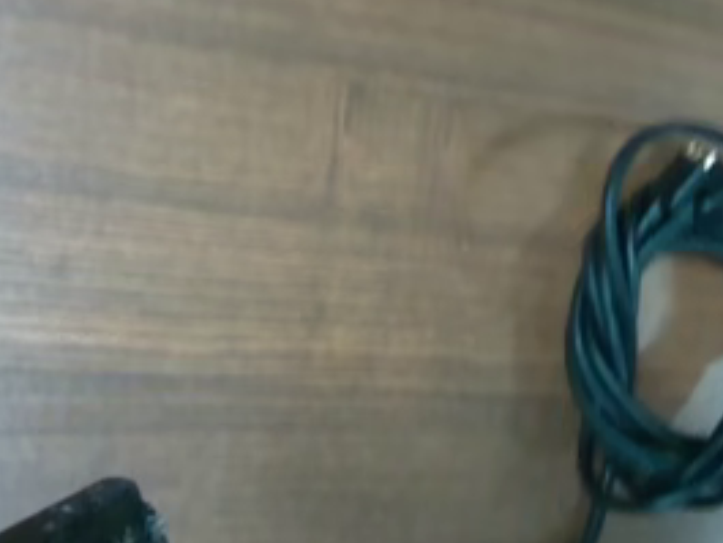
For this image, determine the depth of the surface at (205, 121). 29.4 cm
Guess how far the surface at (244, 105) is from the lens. 29.8 cm
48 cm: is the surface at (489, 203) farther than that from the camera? no
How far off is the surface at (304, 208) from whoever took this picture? 30.0 cm
